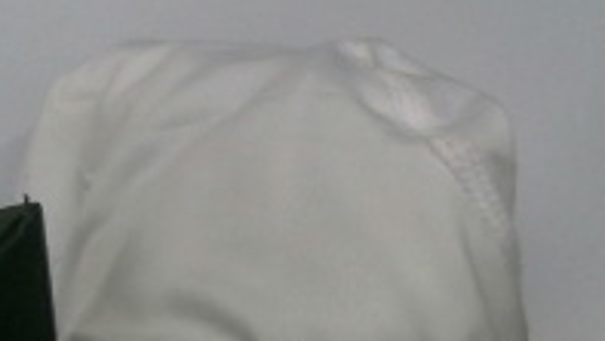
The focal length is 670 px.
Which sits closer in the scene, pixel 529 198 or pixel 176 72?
pixel 176 72

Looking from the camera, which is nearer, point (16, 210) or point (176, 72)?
point (16, 210)

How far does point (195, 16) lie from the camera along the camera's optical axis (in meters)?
0.240

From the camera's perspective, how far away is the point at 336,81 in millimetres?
114

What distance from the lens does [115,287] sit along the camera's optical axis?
96 millimetres

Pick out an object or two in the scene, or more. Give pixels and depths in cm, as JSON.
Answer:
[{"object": "white rolled garment", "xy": [281, 268], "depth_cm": 8.7}]

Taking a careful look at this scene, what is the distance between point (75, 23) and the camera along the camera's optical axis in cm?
23.4

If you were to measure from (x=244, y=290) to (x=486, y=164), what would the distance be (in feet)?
0.135

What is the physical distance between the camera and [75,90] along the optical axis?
0.453 ft

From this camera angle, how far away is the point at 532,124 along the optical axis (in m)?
0.217

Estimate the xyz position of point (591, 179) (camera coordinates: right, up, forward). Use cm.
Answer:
(8.6, -0.3, 20.4)

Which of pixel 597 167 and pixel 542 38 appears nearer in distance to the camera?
pixel 597 167

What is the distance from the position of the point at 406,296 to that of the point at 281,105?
4.0 centimetres

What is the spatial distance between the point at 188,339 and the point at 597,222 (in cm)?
14.8

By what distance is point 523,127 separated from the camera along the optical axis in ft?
0.708

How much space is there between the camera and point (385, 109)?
108mm

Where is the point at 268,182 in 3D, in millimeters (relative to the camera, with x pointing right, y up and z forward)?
(-5, -2, 97)

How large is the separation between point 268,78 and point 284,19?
127 millimetres
